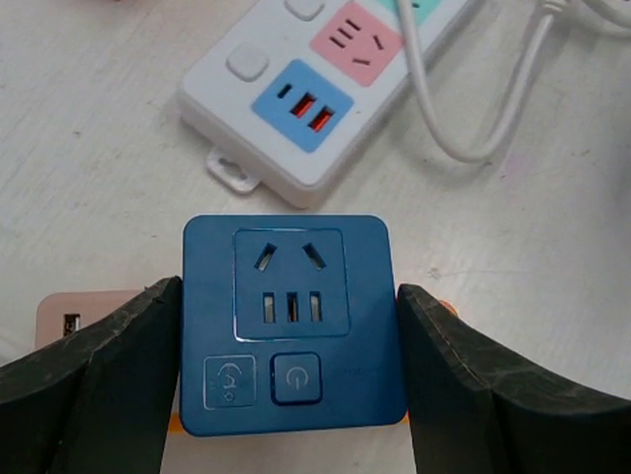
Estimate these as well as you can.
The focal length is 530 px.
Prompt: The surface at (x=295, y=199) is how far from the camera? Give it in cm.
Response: Roughly 23.8 centimetres

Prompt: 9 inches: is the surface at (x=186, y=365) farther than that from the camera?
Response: Nope

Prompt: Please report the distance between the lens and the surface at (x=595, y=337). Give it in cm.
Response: Roughly 25.7 centimetres

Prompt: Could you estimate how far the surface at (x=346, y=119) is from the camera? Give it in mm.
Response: Roughly 232 millimetres

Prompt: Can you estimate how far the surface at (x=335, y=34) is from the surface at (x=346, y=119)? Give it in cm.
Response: Roughly 4.3 centimetres

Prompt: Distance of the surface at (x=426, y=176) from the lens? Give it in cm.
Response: Roughly 26.4 centimetres

